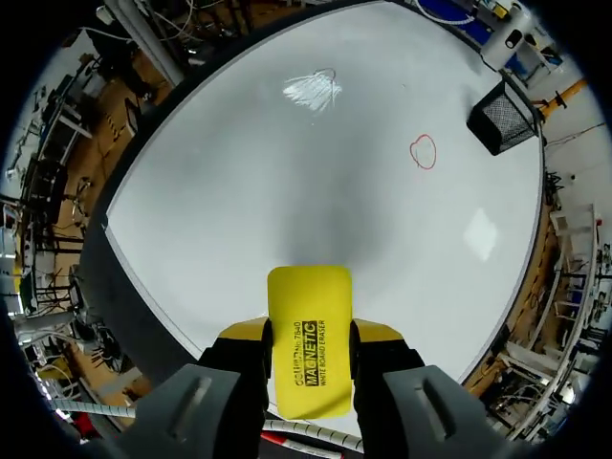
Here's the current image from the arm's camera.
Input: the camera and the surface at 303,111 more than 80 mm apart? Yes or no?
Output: yes
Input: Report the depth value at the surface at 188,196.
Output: 197 mm
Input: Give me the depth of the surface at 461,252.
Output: 188 mm
